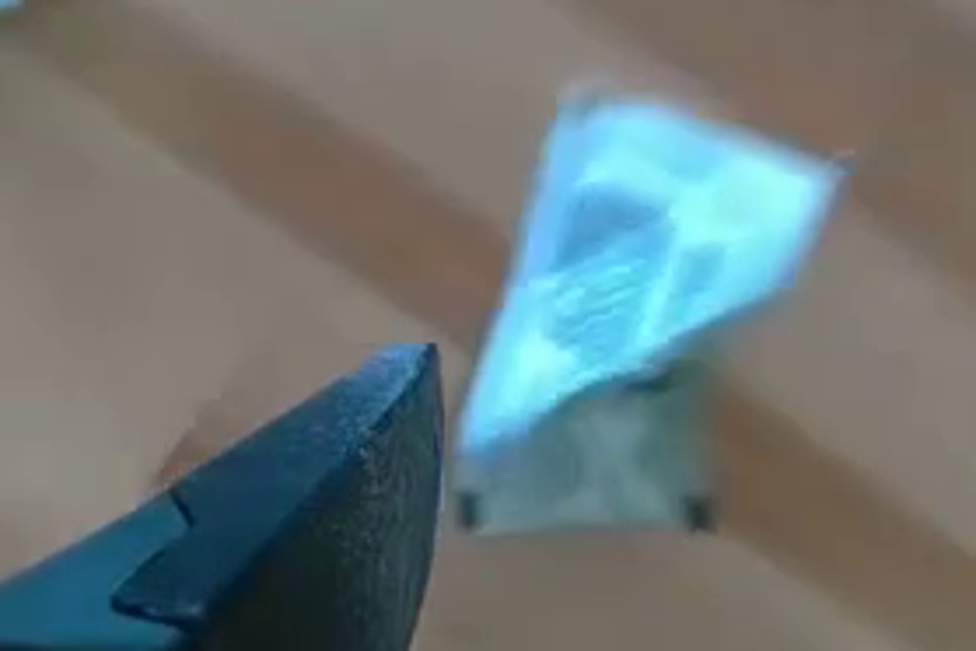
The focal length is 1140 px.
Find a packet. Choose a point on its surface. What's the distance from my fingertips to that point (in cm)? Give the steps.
Where the fingertips would meet: pixel (741, 387), depth ≈ 10.9 cm
Packet: pixel (676, 208), depth ≈ 13.8 cm
Forward = object depth - fingertip depth = 13.8 - 10.9 = 2.9 cm
Right of the fingertips ≈ -0.5 cm
Down from the fingertips ≈ -1.7 cm
Straight-line distance = √(forward² + right² + down²) = √(2.9² + (-0.5)² + (-1.7)²) = 3.4 cm
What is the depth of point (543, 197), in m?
0.142
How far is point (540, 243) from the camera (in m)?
0.142
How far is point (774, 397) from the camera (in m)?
0.150
